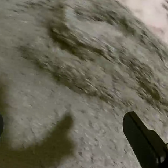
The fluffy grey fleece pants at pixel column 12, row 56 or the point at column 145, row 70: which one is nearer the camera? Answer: the fluffy grey fleece pants at pixel column 12, row 56
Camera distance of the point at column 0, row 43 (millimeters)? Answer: about 161 millimeters
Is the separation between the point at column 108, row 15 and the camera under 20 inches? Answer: yes
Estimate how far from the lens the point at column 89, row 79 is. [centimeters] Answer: about 18.8 centimeters
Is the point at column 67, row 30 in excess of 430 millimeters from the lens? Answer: no
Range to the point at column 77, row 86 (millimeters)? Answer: about 184 millimeters
